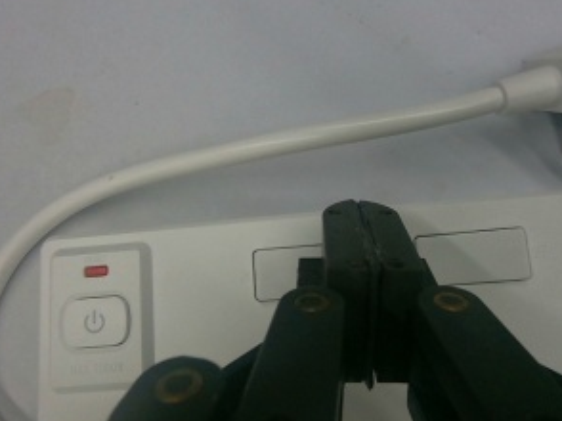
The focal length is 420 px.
The distance from the camera to the power button @ (94, 314) is 11.3 centimetres.
The estimated width of the power button @ (94, 314) is 1.3 centimetres.
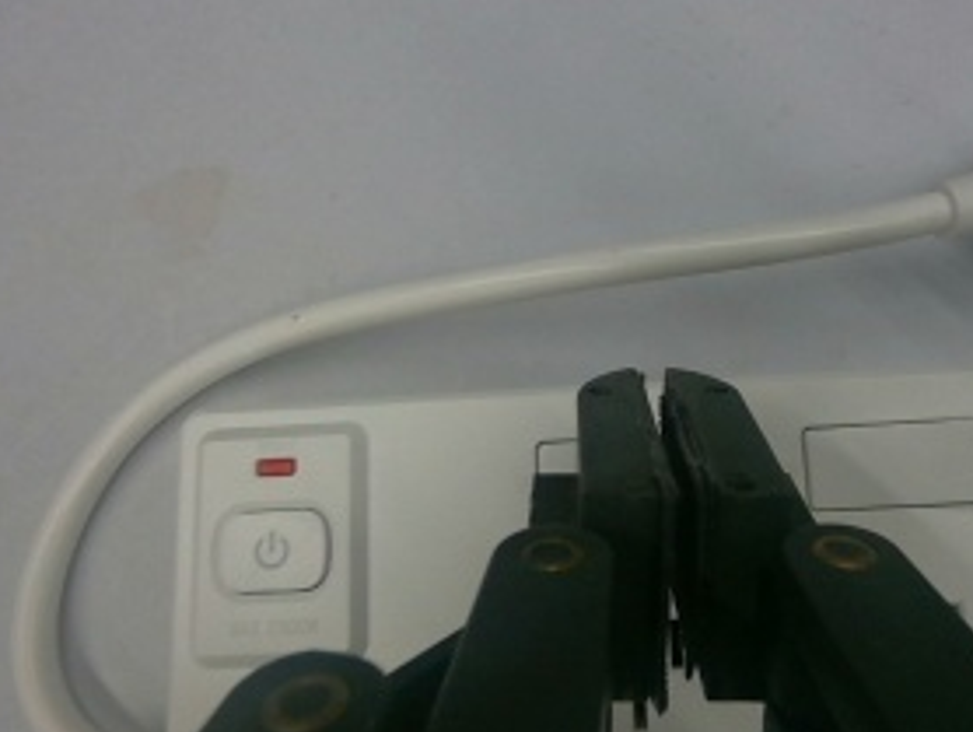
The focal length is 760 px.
The distance from the camera to the power button @ (271, 555) is 12.5 centimetres.
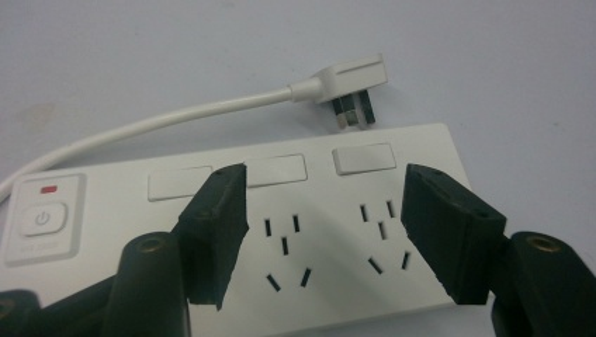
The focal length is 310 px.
The distance from the camera to the power button @ (44, 218) is 13.2 centimetres.
